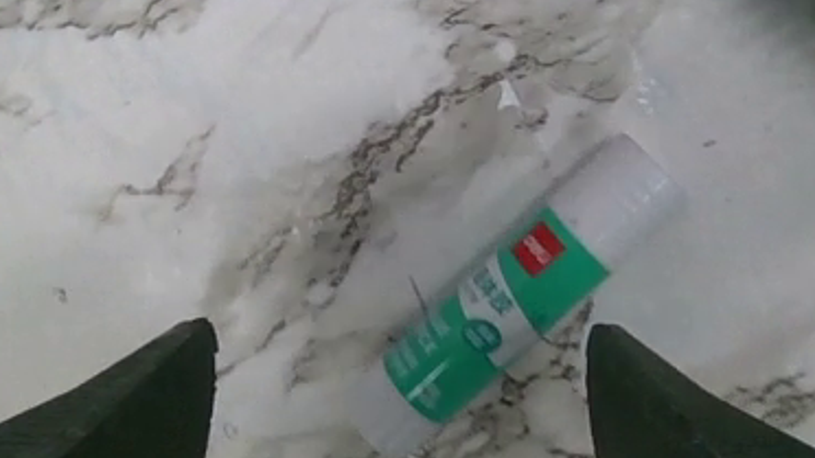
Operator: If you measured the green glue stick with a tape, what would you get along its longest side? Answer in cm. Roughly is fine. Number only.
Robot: 8
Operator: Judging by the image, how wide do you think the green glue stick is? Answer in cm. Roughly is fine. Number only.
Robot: 2
